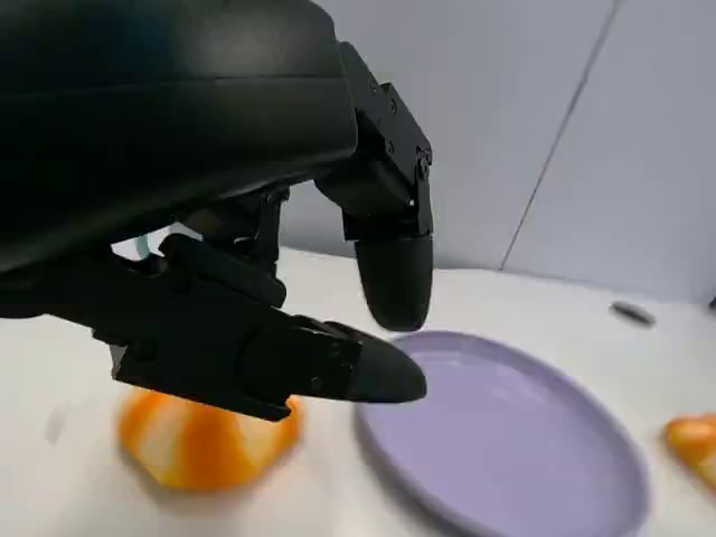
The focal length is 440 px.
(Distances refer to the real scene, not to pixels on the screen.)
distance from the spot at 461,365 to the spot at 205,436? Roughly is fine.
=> about 22 cm
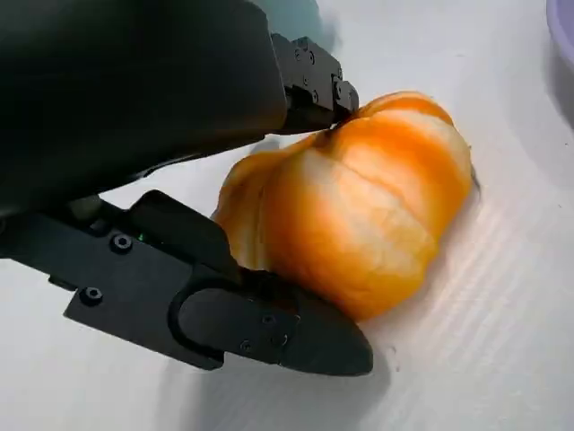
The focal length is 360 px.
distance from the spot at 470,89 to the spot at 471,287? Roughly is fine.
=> about 10 cm
